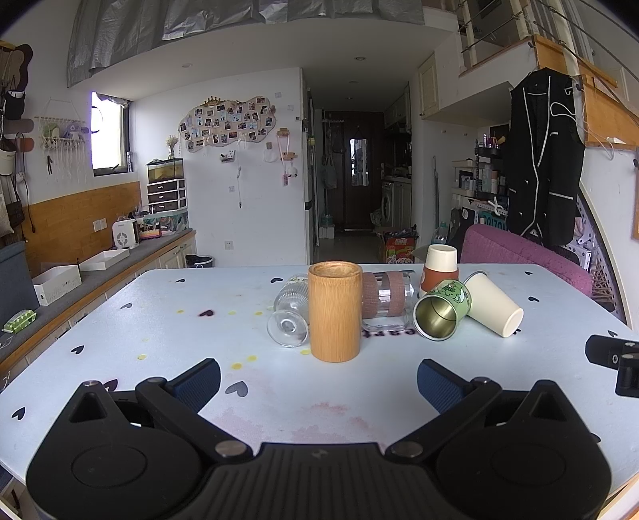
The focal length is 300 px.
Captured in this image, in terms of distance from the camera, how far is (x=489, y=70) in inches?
38.24

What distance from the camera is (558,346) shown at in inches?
14.38

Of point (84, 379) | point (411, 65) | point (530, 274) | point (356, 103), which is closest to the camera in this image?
point (84, 379)

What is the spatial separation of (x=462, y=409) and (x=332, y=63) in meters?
2.72

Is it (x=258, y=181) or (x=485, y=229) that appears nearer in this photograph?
(x=485, y=229)

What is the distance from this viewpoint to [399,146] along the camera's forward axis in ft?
11.77

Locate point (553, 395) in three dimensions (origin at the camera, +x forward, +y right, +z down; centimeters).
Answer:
(6.9, 7.5, 3.3)

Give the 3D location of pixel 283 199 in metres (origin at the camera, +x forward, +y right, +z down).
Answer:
(2.522, -0.309, -0.811)

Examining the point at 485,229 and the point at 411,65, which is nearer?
the point at 485,229

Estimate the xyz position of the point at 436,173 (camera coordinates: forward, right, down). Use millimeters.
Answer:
(2243, 995, -1001)

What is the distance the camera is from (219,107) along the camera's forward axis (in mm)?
2194

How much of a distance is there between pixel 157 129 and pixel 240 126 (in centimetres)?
86.8

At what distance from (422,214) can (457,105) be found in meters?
1.14

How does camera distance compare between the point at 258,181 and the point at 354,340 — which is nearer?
the point at 354,340

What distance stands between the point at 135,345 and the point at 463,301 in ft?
1.73

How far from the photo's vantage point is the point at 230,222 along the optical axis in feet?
8.56

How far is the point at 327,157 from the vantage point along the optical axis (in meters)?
4.04

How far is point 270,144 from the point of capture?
7.671ft

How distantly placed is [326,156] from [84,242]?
133.16 inches

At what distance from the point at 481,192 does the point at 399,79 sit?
168.2 centimetres

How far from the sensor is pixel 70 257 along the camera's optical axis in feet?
5.23

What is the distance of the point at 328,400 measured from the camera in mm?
320

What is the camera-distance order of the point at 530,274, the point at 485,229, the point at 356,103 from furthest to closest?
the point at 356,103 > the point at 485,229 > the point at 530,274
